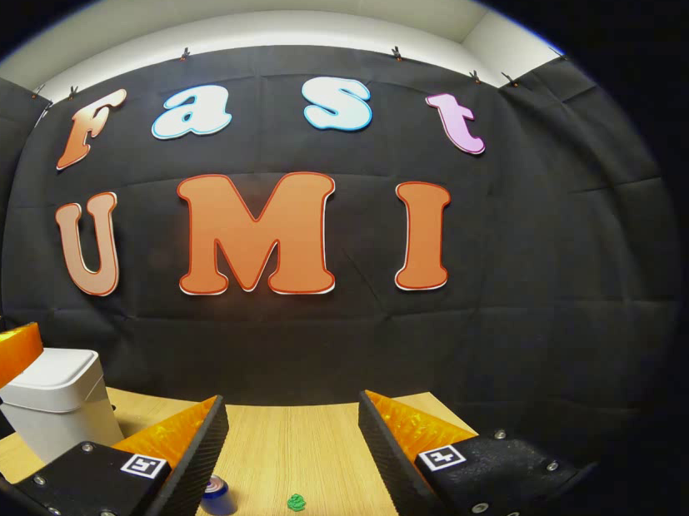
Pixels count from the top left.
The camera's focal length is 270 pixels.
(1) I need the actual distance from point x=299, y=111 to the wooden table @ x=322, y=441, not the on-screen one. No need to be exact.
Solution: 94 centimetres
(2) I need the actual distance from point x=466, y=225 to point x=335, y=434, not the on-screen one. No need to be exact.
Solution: 71 centimetres
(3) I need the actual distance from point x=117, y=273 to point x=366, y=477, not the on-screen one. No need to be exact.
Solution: 81 centimetres
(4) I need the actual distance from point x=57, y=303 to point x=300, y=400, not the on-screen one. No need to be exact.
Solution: 81 centimetres
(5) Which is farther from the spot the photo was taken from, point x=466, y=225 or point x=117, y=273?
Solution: Point x=466, y=225
